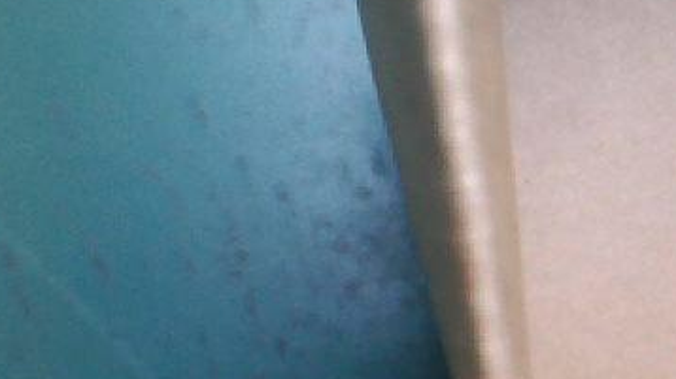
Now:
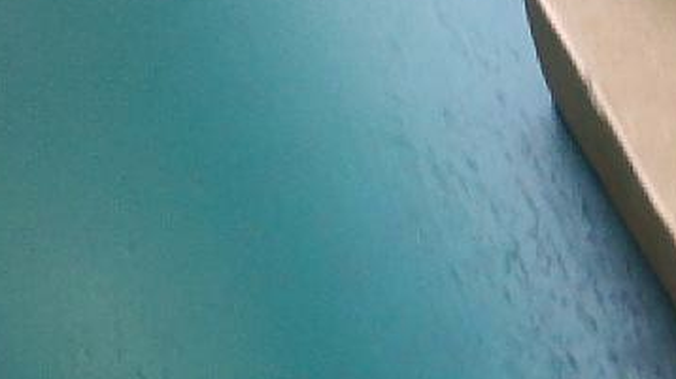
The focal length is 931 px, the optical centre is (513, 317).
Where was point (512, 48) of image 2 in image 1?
[207, 8]
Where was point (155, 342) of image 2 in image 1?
out of view
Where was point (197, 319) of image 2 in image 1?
out of view
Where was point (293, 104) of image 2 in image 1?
out of view
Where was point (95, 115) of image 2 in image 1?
out of view
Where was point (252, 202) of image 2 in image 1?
out of view
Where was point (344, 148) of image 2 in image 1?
out of view
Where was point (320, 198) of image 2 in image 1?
out of view
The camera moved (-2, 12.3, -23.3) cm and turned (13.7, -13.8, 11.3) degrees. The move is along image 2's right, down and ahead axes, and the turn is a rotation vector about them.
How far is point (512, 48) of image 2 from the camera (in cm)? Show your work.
In image 1: (207, 8)
Lens distortion: small
With the camera's turn undone = (207, 8) rotated by (-13.7, 13.8, -11.3) degrees = (420, 288)
Disparity in y = 288 − 48 = 240 px
Pixels from centre = 288 − 317 = -29 px
Depth = (focal length × move down − pixels from centre × move ahead) / disparity = (931 × 12.3 − (-29) × (-23.3)) / 240 = (11451.3 − 675.7) / 240 = 10775.6 / 240 = 44.9 cm
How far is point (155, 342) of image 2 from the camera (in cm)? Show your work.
In image 1: out of view, so can't triangulate
Depth by eye ≈ 43.2 cm
